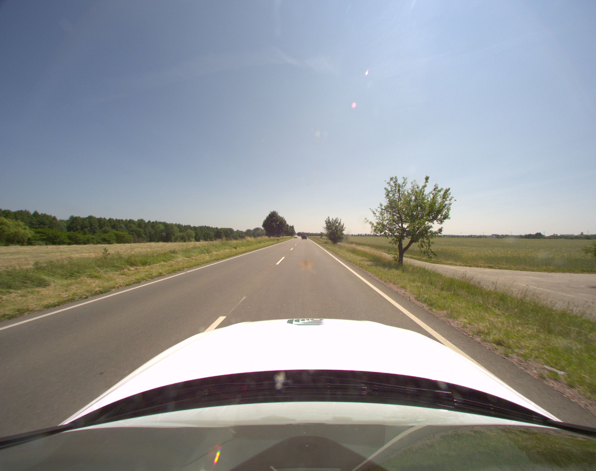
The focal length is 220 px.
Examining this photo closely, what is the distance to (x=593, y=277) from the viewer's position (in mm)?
13572

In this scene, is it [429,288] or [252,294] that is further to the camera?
[429,288]

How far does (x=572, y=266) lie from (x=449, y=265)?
7.90 m

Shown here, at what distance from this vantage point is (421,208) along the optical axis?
12382mm

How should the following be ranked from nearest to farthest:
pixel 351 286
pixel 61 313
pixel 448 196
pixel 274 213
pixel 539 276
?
pixel 61 313 < pixel 351 286 < pixel 448 196 < pixel 539 276 < pixel 274 213

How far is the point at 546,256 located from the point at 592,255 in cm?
695

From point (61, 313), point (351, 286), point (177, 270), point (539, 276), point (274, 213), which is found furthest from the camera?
point (274, 213)

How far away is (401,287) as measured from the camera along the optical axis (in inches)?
260

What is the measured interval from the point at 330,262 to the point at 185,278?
7.34 m

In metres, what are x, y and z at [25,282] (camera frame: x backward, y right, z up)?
(-6.29, -7.81, -1.36)

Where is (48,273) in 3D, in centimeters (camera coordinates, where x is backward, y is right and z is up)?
(-719, -818, -126)

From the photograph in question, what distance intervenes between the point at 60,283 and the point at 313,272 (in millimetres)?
8272

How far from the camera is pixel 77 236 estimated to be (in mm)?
66088

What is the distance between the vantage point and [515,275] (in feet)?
45.9

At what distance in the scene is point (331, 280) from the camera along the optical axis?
24.7 feet

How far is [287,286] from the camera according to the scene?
671 cm

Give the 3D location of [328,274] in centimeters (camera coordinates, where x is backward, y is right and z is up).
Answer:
(-869, 101, -157)

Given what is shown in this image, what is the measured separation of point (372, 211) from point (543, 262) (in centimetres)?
1434

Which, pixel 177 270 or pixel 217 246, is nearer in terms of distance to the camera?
pixel 177 270

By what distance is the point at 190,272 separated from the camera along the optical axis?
983 cm

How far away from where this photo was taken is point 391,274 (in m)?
8.72

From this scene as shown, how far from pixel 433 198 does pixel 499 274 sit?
7.44 metres

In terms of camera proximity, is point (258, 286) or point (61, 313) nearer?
point (61, 313)
